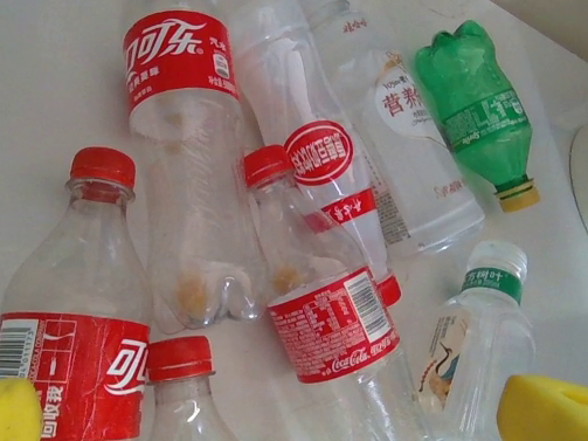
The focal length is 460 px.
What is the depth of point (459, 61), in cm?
37.1
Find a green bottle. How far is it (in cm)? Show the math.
Pixel: (482, 114)
Edges: (443, 32), (523, 208)
Size in pixels = sqrt((523 - 443)^2 + (208 - 32)^2) = 193 px
Actual size ≈ 15.9 cm
Distance = focal length * actual size / size in pixels = 460 * 15.9 / 193 = 37.9 cm
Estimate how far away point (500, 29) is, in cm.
51.3
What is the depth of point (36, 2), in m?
0.264
